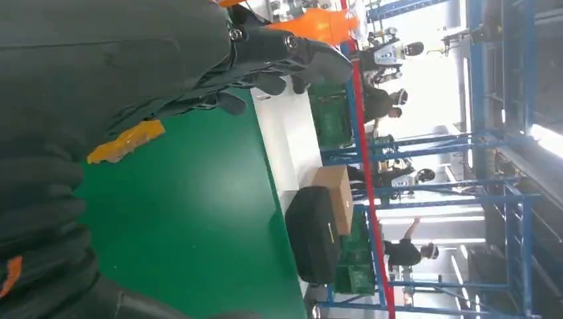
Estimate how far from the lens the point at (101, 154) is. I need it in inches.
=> Approx. 12.0in.
